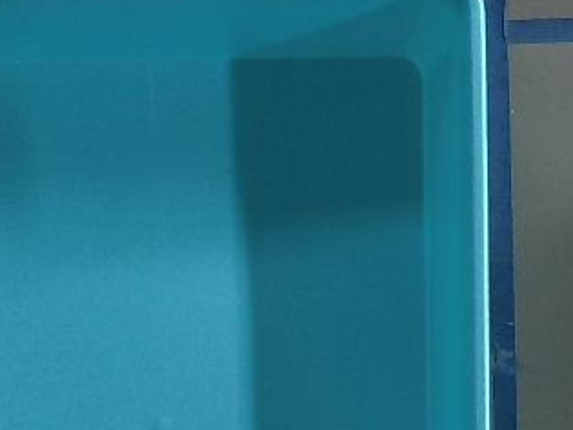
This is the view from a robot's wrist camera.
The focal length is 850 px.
Query: how far is the spot at pixel column 310, row 73 from the spot at pixel column 68, row 257 in real life
A rough figure will do.
Result: Around 125 mm
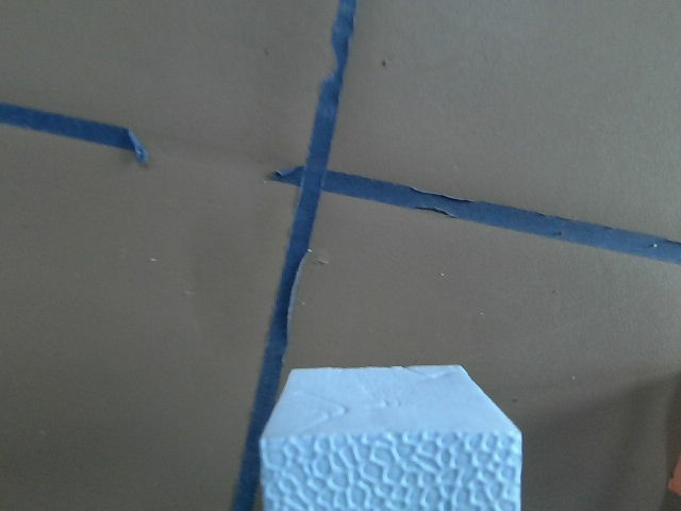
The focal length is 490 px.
Query: how far is the spot at pixel column 152, row 419 from the spot at pixel column 159, row 292 in real life
A rough figure will do.
Result: Around 59 mm
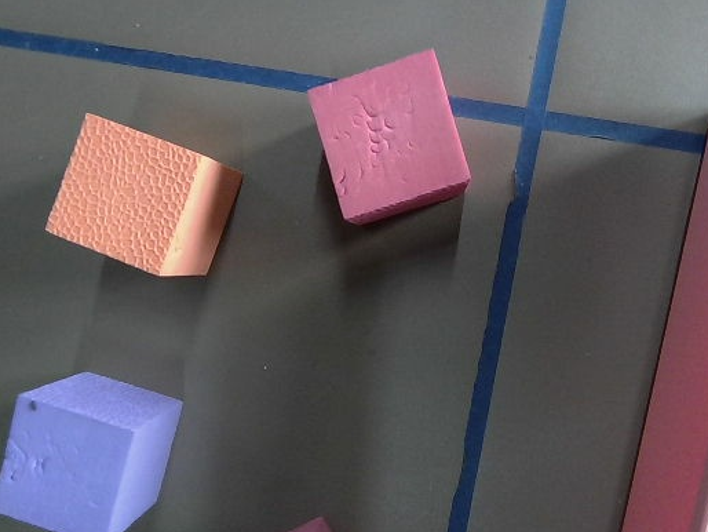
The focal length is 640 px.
Query: how far is the spot at pixel column 291, row 121 from the spot at pixel column 525, row 277 in real life
A rough figure will do.
Result: Around 151 mm
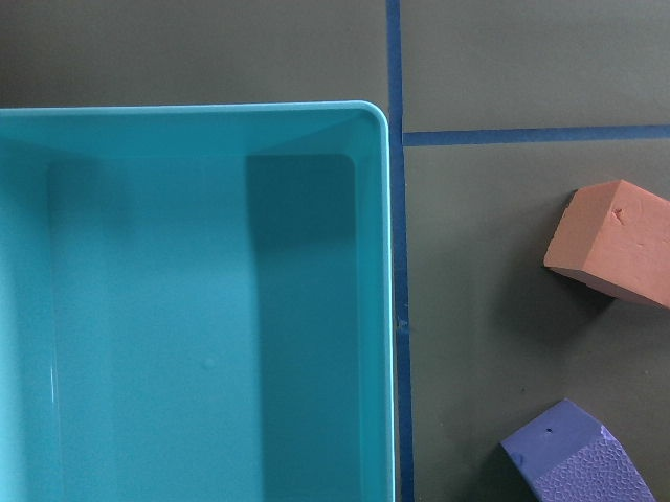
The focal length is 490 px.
Query: how far is the spot at pixel column 144, row 421 from the spot at pixel column 618, row 256 in real life
A rough figure will do.
Result: Around 341 mm
